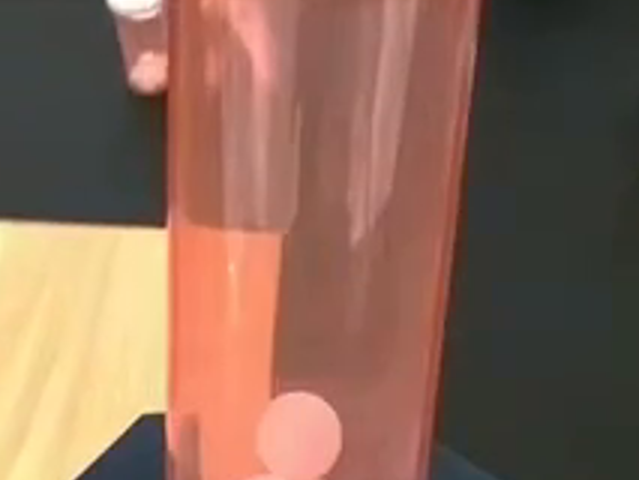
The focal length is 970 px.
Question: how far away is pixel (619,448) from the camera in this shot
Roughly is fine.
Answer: The depth of pixel (619,448) is 38 centimeters.

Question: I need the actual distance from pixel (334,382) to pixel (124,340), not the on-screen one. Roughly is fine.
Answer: The distance of pixel (334,382) from pixel (124,340) is about 28 centimeters.

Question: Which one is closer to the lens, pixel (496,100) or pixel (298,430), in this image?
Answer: Out of pixel (496,100) and pixel (298,430), closest to the camera is pixel (298,430).

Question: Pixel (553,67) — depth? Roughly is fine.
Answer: Measured from the camera, pixel (553,67) is 48 centimeters away.

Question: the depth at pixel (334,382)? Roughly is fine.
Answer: The range from the camera to pixel (334,382) is 7 centimeters.

